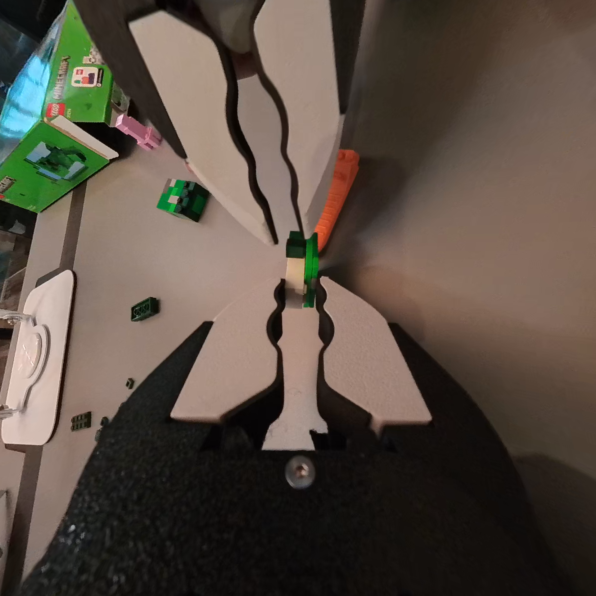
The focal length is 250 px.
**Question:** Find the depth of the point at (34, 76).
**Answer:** about 36.1 cm

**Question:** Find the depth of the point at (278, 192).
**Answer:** about 20.1 cm

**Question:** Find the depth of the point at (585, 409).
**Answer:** about 10.0 cm

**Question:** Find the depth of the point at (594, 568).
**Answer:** about 9.2 cm

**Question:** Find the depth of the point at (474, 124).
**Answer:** about 14.0 cm

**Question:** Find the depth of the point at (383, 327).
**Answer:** about 9.3 cm

